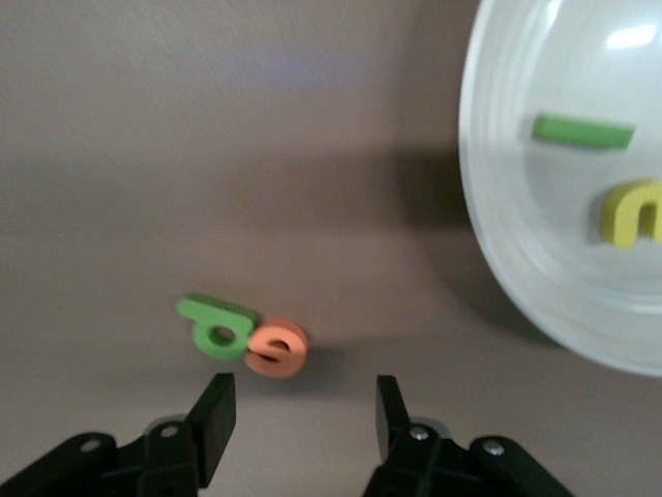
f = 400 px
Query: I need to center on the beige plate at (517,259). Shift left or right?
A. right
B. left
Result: A. right
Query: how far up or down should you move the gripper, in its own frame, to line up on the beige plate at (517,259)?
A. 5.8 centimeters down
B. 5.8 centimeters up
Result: B. 5.8 centimeters up
